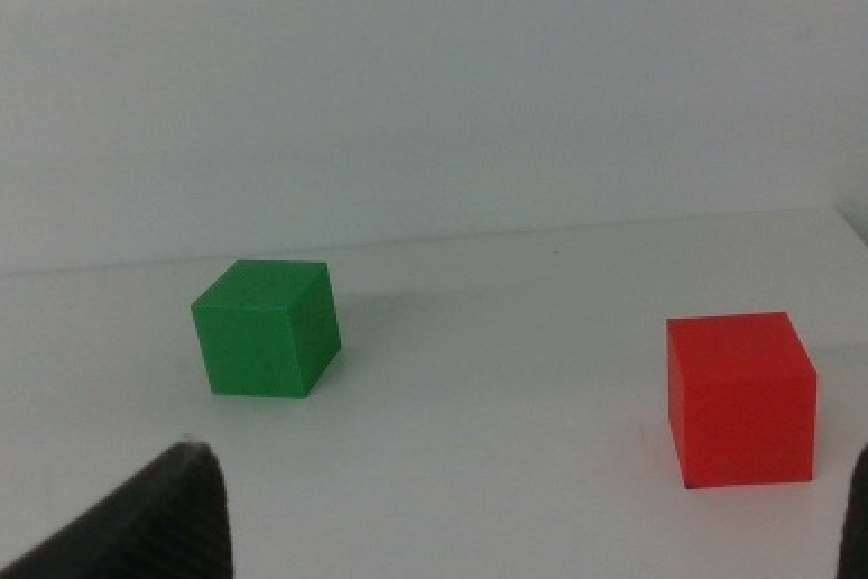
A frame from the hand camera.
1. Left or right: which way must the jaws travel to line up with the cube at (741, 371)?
For the cube at (741, 371), it's right.
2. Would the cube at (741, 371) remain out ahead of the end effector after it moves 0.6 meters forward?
no
